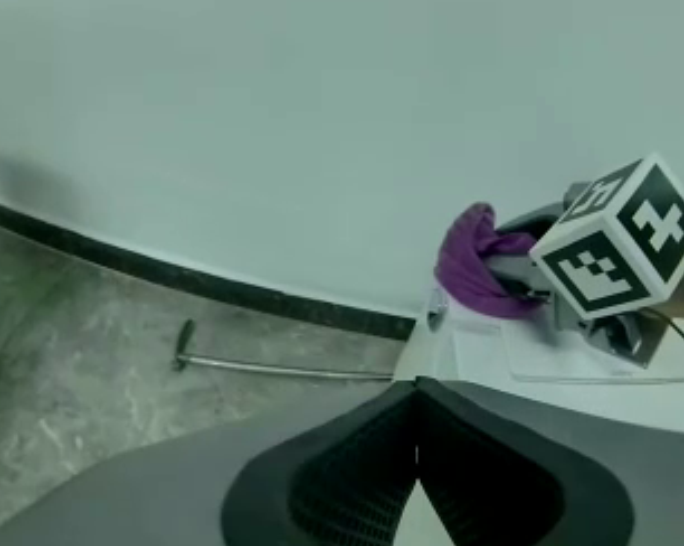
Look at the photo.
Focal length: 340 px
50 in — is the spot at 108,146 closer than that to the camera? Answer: Yes
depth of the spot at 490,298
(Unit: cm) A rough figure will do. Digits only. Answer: 29
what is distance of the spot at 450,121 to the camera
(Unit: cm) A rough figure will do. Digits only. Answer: 49
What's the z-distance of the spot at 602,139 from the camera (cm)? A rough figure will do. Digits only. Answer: 46
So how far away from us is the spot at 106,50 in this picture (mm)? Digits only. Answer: 482
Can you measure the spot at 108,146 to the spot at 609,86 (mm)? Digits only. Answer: 949
